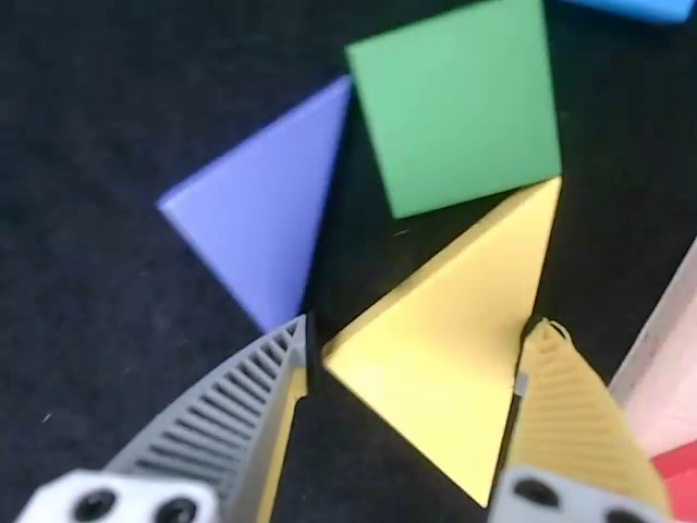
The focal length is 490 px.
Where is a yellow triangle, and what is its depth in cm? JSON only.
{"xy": [447, 371], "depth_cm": 12.2}
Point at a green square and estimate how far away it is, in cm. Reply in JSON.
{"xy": [457, 102], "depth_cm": 9.6}
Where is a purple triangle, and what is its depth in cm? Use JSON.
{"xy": [261, 207], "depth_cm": 10.7}
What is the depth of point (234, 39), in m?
0.096
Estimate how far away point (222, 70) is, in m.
0.099
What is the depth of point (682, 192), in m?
0.109
